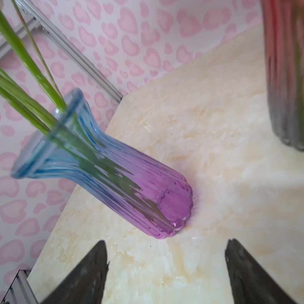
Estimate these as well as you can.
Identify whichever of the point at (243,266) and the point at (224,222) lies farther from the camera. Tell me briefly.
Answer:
The more distant is the point at (224,222).
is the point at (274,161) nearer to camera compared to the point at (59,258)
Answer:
yes
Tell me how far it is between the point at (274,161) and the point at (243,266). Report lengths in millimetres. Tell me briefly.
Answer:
Straight line: 203 mm.
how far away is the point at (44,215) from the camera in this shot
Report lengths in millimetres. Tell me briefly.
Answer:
Close to 649 mm.
